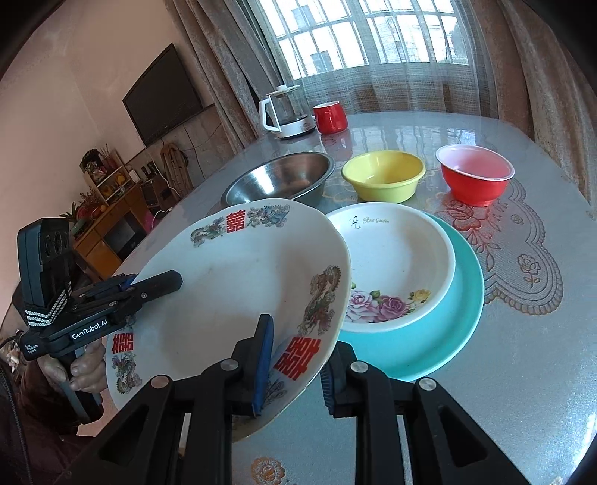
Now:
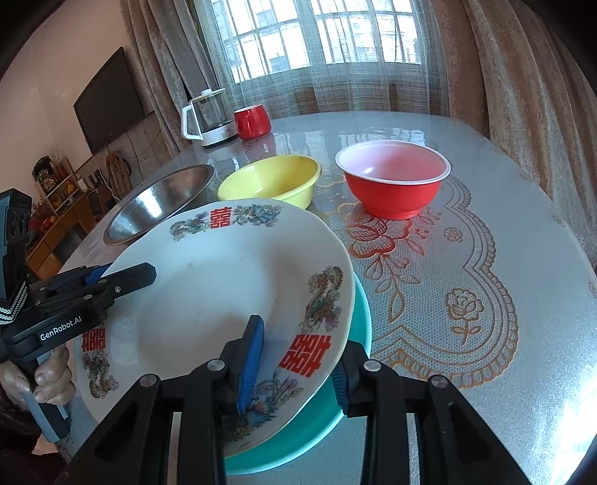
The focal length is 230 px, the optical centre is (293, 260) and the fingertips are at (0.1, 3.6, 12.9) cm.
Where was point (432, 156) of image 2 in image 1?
[499, 159]
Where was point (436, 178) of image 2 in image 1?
[506, 177]
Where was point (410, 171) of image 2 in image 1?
[483, 170]
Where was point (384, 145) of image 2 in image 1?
[464, 148]
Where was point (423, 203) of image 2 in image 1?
[497, 195]
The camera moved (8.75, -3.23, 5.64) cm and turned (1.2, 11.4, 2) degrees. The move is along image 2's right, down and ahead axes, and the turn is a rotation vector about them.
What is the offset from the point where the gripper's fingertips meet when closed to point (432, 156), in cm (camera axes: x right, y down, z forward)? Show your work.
In image 1: (499, 159)
Lens distortion: too large to triangulate
Estimated depth: about 19.1 cm
Right of the camera: about 14.6 cm
Down from the camera: about -11.0 cm
From the fingertips = (right, down, depth) - fingertips = (14.6, -11.0, 19.1) - (0.1, 3.6, 12.9) = (14.5, -14.6, 6.2) cm
Between the fingers? no
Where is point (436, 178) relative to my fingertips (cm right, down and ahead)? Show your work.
In image 1: (506, 177)
Lens distortion: too large to triangulate
Estimated depth: about 15.2 cm
Right of the camera: about 11.7 cm
Down from the camera: about -6.7 cm
From the fingertips = (right, down, depth) - fingertips = (11.7, -6.7, 15.2) - (0.1, 3.6, 12.9) = (11.6, -10.3, 2.3) cm
Between the fingers? no
